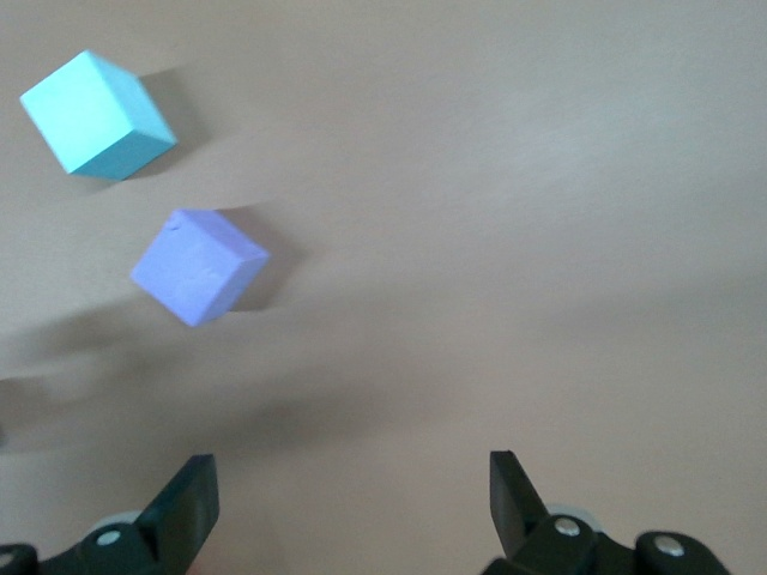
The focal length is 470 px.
### To move the light blue block at [100, 122] off the picture by the shortest route, should it be slid right or left?
Left

### To slide the light blue block at [100, 122] away from the centre of the photo, which side of it should you push on, left or right?
Right

